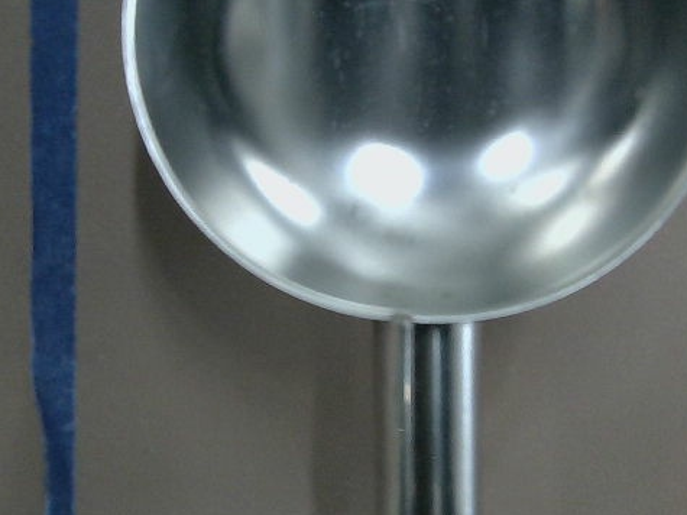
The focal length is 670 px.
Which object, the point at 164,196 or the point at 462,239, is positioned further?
the point at 164,196

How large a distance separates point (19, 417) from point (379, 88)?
11.2 cm

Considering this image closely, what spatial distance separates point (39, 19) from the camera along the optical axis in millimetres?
144

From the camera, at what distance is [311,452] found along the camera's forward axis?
168mm

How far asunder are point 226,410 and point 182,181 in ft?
0.220

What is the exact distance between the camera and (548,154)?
0.133 m

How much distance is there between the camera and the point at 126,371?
159 mm

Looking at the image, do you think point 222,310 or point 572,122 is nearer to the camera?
point 572,122

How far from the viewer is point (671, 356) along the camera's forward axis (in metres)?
0.175

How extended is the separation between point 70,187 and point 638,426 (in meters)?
0.155

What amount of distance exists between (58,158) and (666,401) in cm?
16.3

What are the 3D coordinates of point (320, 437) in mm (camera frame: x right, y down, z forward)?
(-6, 45, 168)

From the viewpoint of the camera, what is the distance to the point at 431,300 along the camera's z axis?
0.117 metres

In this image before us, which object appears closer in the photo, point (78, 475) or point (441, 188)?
point (441, 188)

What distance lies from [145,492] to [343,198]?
9.1 cm

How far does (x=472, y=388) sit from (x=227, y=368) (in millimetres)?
69

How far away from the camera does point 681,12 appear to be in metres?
0.127

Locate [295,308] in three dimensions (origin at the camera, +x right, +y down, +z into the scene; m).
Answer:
(-0.011, 0.012, 0.161)

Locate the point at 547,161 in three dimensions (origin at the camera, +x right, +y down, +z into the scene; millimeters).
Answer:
(41, -19, 132)

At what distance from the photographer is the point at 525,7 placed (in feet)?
0.437

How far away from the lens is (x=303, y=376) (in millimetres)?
164
